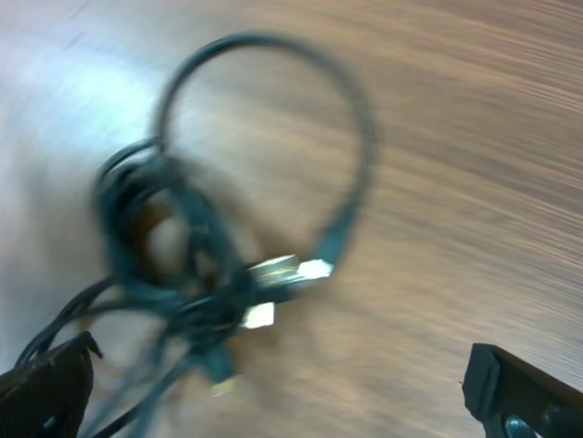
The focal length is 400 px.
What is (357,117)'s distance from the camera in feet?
0.787

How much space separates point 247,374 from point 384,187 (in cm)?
13.5

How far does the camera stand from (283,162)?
0.240 m

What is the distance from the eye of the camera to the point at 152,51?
0.255 metres

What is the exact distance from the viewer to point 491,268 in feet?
0.736

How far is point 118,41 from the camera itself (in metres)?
0.258

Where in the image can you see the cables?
(150,231)

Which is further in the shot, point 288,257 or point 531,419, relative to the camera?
point 288,257

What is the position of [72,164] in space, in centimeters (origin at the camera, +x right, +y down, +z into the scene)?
(-14.1, -3.5, 25.0)

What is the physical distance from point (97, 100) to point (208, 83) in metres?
0.074

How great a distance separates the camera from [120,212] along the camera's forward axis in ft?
0.779

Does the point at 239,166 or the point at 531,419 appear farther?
the point at 239,166

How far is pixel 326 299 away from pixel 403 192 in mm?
77

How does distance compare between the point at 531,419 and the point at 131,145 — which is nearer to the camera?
the point at 531,419

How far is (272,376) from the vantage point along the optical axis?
0.743ft

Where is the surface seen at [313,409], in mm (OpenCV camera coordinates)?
(13, 108, 223)

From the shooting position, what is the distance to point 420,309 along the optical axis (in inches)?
8.85

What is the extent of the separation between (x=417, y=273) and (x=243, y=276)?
10.0 cm
